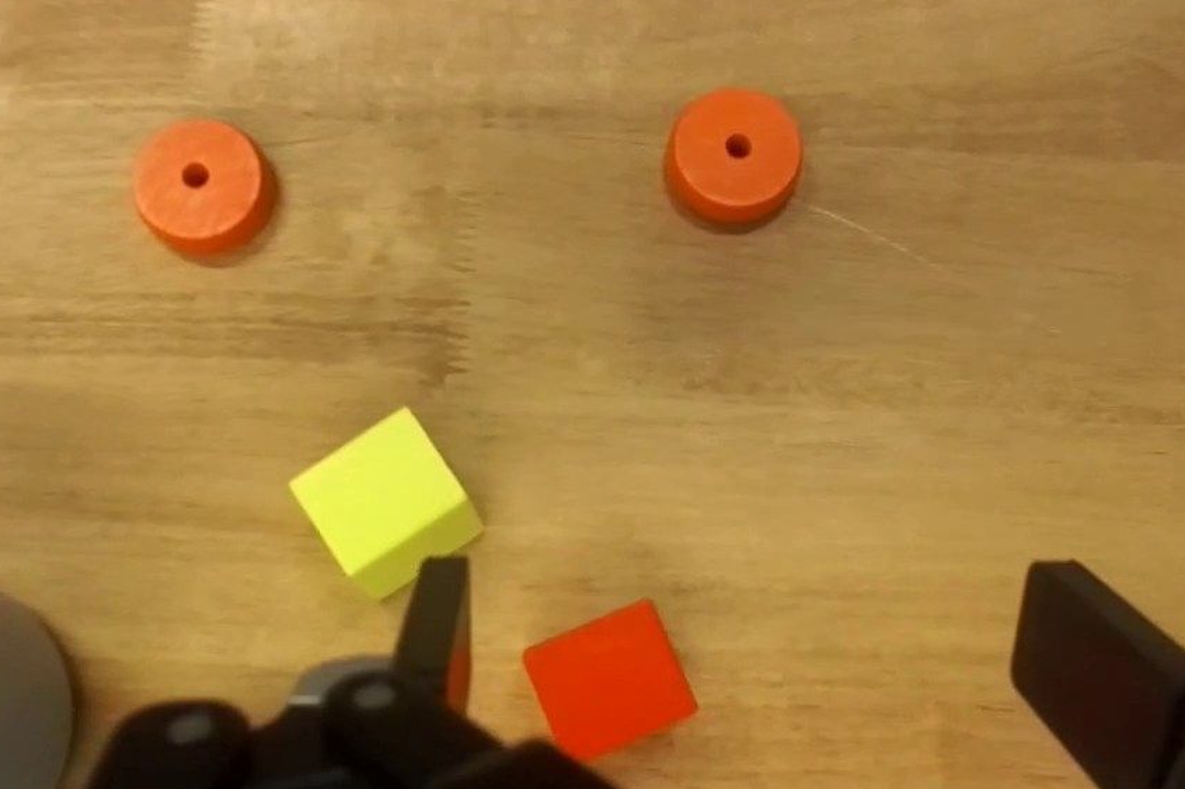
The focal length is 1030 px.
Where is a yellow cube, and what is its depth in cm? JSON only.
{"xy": [380, 496], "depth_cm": 24.5}
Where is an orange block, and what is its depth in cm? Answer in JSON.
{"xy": [610, 685], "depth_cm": 23.3}
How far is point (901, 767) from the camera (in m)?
0.263
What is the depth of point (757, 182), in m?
0.278
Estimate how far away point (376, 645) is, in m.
0.268
